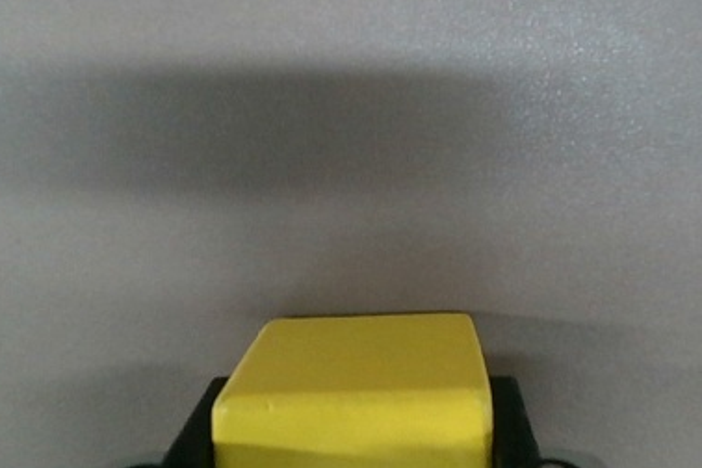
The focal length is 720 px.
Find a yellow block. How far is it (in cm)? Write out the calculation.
Position in the image: (351, 420)
Opposite edges: (214, 453), (489, 453)
Apparent size = 489 - 214 = 275 px
Actual size ≈ 4.8 cm
Distance = focal length · actual size / apparent size = 720 · 4.8 / 275 = 12.6 cm
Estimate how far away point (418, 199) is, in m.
0.165
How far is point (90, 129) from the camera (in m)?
0.164
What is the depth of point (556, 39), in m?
0.162
